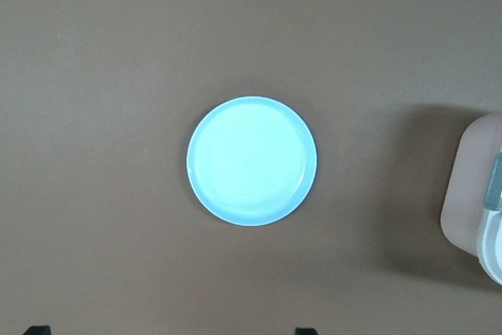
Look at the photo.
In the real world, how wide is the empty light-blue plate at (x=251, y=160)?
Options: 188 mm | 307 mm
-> 188 mm
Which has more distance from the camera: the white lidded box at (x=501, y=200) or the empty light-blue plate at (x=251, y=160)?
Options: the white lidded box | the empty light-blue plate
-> the empty light-blue plate
